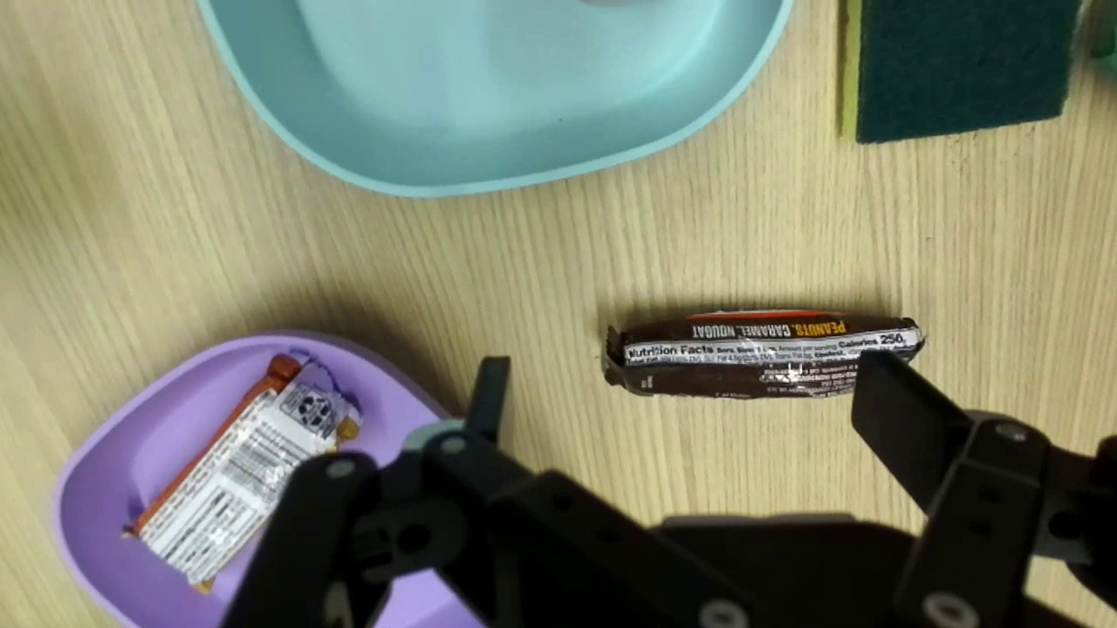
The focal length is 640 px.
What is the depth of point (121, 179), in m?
0.246
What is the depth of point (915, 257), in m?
0.260
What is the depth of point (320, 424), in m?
0.258
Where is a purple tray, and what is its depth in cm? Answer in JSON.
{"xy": [141, 447], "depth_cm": 28.8}
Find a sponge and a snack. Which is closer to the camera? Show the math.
Sponge: at (955, 62), depth ~ 21.5 cm
Snack: at (777, 351), depth ~ 24.7 cm
Comparison: 21.5 < 24.7
Closer: sponge
